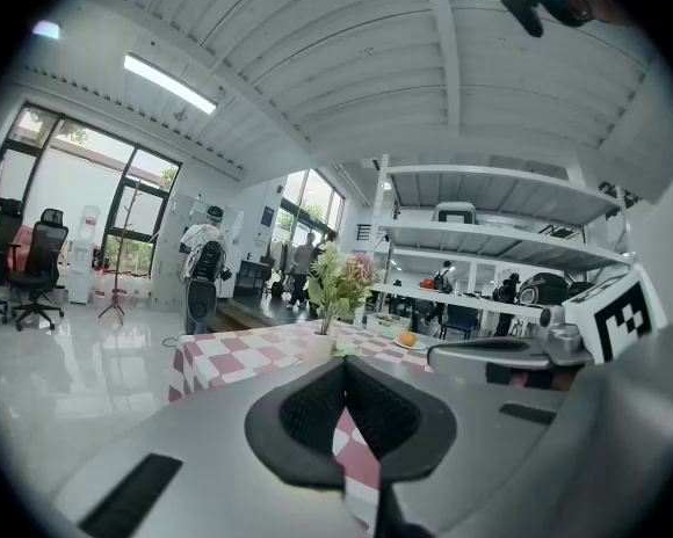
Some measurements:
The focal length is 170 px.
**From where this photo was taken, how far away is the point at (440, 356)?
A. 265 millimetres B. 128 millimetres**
B

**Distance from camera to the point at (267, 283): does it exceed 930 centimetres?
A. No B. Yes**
A

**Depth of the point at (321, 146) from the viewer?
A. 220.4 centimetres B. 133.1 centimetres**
A

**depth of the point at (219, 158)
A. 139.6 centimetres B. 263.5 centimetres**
B

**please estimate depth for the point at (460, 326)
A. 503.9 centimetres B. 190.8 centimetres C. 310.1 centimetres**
B

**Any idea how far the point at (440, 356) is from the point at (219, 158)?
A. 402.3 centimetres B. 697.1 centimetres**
A

